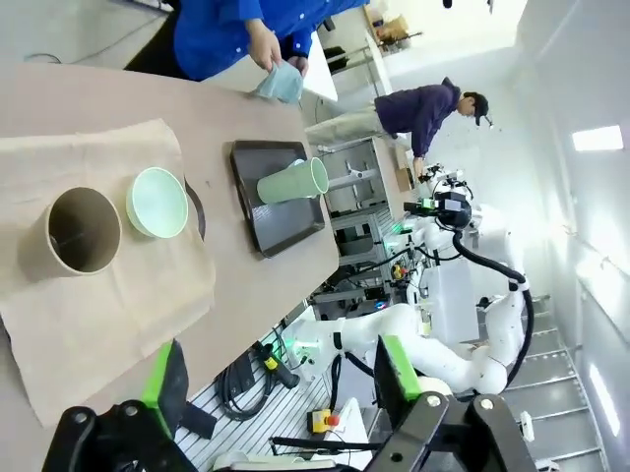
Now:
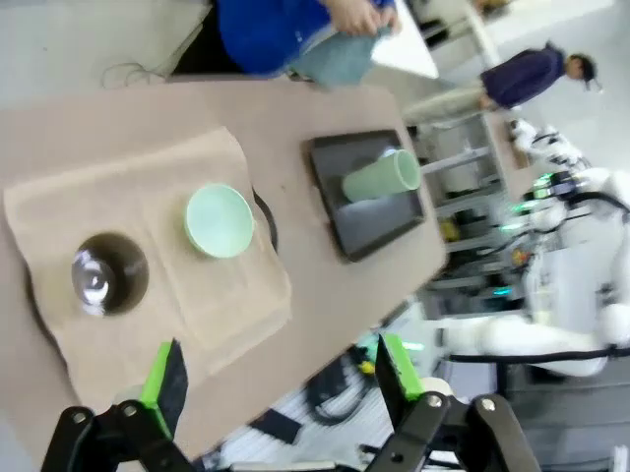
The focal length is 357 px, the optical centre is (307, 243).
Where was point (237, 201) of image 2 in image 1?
[174, 186]
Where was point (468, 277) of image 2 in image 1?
[348, 291]
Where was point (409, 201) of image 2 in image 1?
[312, 208]
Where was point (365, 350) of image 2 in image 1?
[271, 347]
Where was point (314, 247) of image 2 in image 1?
[232, 241]
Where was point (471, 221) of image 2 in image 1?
[350, 240]
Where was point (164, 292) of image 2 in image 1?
[104, 270]
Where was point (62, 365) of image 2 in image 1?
[5, 337]
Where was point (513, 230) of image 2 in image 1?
[394, 247]
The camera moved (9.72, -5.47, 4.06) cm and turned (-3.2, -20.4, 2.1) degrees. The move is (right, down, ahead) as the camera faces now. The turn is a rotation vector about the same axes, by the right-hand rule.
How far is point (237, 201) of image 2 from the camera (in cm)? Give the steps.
Same point in image 1: (174, 186)
Lens distortion: too large to triangulate
Depth by eye: about 55.6 cm
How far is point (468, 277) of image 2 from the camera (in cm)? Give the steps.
Same point in image 1: (348, 291)
Lens distortion: too large to triangulate
Depth by eye: about 237.8 cm
